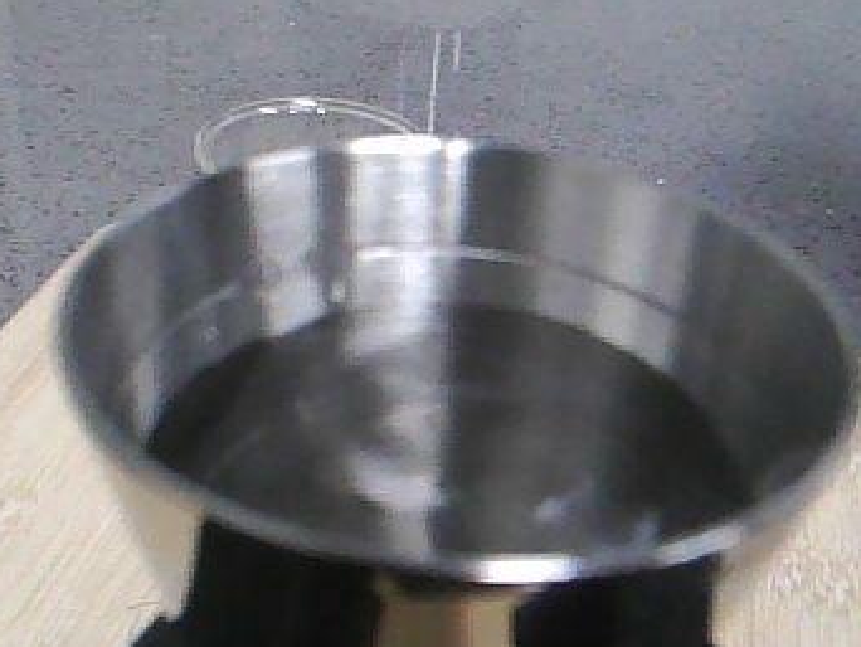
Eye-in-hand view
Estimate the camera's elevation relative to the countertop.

196 mm

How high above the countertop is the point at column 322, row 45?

0 mm

